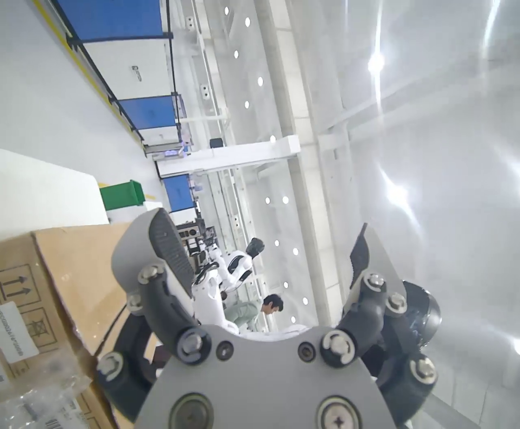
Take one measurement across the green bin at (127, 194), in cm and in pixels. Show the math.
Physical size ≈ 21.5 cm
Opposite edges: (119, 184), (125, 207)
Apparent size = √((125 − 119)² + (207 − 184)²) = 24 px
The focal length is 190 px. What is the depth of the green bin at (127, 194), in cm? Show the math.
Depth = focal length × physical size ÷ apparent size = 190 × 21.5 ÷ 24 = 170.2 cm
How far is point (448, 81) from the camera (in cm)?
287.2
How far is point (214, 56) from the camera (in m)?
5.992
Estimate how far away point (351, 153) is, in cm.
496.3
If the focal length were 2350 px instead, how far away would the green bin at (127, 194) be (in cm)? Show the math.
Depth = focal length × physical size ÷ apparent size = 2350 × 21.5 ÷ 24 = 2105.2 cm
